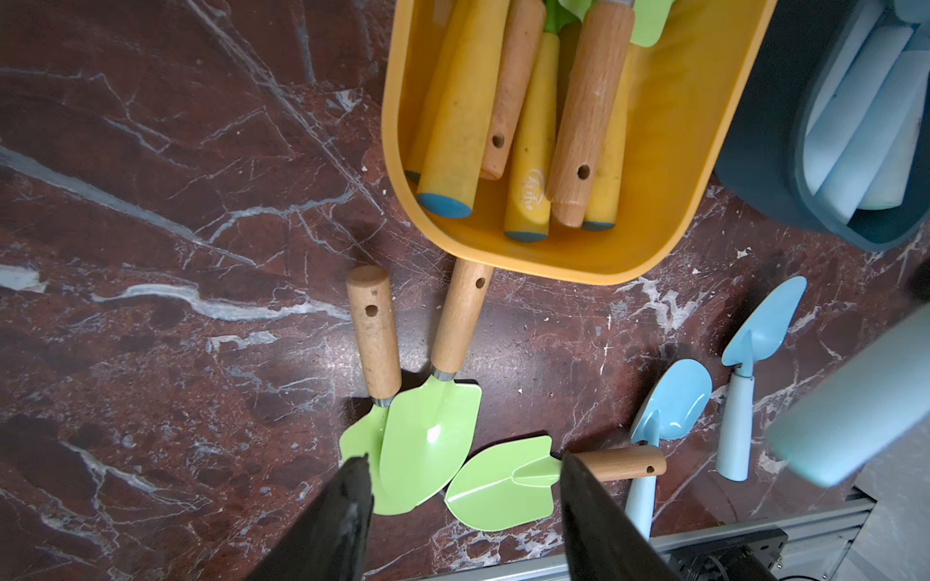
What's the biggest dimension of the wooden handle at (369, 283) in centimeters? Leave out the unit.

8.2

Ignore everything else; how wide is the wooden handle at (369, 283) in centimeters? Leave out the unit.

2.2

Could you check which is nearer to the camera, the wooden handle at (369, 283) or the pale blue shovel at (757, 340)?

wooden handle

Estimate the true distance between the pale blue shovel at (757, 340) and the yellow box at (692, 71). (in centimeters) Leave out the unit.

25.5

